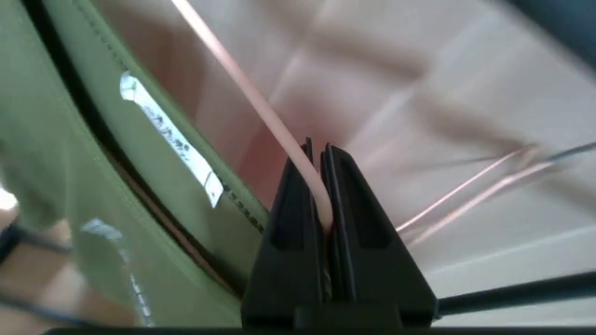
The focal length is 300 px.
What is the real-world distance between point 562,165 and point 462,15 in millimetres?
290

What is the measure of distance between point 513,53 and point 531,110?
0.090m

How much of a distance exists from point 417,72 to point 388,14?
85 millimetres

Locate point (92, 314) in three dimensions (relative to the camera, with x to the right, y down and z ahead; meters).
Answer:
(-0.571, 0.409, 0.832)

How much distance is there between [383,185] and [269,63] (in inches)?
11.84

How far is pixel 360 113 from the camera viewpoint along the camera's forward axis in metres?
0.423

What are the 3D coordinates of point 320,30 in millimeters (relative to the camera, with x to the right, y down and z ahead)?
(26, -151, 329)

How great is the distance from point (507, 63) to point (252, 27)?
0.283m

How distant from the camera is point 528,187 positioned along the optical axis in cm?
47.5

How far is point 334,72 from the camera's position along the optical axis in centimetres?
37.1

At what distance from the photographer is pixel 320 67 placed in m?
0.370

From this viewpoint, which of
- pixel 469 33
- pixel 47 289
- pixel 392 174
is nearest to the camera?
pixel 469 33

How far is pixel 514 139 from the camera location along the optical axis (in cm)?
40.4

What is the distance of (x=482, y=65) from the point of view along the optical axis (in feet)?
1.087

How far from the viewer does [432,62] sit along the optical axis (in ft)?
1.118

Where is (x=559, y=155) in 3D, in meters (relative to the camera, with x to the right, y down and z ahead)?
(0.363, -0.017, 0.414)

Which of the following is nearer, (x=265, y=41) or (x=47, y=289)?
(x=265, y=41)

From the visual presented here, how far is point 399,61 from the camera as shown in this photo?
0.345 m

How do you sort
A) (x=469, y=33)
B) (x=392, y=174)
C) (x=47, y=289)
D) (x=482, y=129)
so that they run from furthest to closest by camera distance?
1. (x=47, y=289)
2. (x=392, y=174)
3. (x=482, y=129)
4. (x=469, y=33)

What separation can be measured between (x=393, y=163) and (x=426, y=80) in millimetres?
166

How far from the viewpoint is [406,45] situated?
1.069 feet

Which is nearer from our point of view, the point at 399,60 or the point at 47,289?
the point at 399,60
